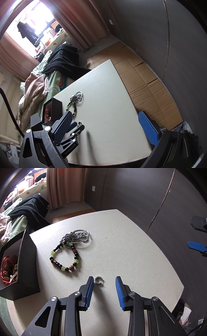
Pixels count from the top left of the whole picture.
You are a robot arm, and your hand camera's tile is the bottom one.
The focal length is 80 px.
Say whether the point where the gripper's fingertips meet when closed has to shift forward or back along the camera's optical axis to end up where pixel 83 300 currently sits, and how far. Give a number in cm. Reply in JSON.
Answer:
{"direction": "back", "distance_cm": 6.2}

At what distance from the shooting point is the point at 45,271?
0.383 feet

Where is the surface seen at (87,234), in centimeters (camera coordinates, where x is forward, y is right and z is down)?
(17.3, -3.8, -5.3)

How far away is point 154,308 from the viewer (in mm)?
51

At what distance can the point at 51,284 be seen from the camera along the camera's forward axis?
10.8cm

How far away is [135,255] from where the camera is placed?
0.161 m

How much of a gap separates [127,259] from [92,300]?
0.327ft

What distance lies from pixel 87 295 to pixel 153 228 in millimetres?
588

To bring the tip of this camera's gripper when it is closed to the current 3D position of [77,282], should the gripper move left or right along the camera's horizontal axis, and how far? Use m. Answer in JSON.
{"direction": "left", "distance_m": 0.042}

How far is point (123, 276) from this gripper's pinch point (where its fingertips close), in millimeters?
35

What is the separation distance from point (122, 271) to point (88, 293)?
0.078 metres

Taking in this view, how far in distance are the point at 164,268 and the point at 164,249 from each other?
411mm

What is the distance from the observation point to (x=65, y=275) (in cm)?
12.1

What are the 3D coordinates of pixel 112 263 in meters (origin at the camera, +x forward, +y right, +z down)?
(0.144, 0.015, 0.011)

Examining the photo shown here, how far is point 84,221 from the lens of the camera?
0.203 metres

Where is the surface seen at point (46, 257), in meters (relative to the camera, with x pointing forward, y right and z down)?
(0.132, -0.118, -0.001)

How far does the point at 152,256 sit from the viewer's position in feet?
0.541

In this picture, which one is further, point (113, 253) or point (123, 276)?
point (113, 253)

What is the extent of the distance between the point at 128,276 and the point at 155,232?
1.647ft

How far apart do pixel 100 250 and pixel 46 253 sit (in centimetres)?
11.8

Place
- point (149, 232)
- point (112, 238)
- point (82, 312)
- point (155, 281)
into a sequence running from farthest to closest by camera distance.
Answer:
point (149, 232) > point (112, 238) > point (155, 281) > point (82, 312)

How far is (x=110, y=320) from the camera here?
92mm

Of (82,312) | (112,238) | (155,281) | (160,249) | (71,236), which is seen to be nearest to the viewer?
(82,312)

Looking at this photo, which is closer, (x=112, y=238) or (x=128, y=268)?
(x=128, y=268)

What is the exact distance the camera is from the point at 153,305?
5.5 cm

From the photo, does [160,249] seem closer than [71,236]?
No

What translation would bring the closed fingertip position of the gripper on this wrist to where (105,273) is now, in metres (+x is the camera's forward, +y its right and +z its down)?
(0.002, 0.003, -0.008)
